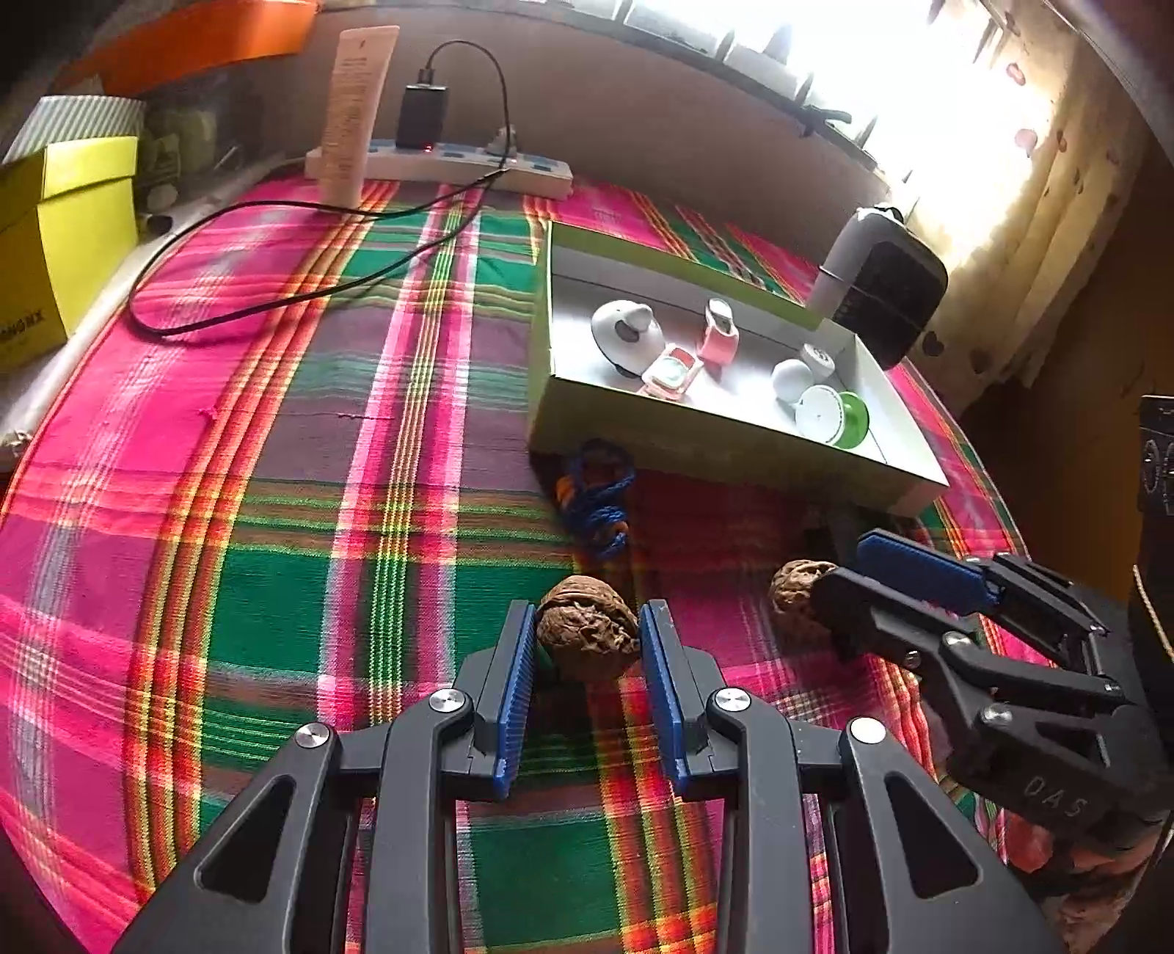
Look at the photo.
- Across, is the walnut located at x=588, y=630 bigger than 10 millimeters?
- Yes
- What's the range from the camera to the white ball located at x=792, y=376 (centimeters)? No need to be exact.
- Approximately 23 centimeters
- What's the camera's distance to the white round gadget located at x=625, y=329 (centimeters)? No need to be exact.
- Approximately 20 centimeters
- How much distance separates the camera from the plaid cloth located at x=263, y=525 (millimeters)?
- Approximately 115 millimeters
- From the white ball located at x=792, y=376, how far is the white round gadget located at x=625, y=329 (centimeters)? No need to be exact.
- Approximately 11 centimeters
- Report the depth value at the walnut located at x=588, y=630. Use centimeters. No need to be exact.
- Approximately 11 centimeters
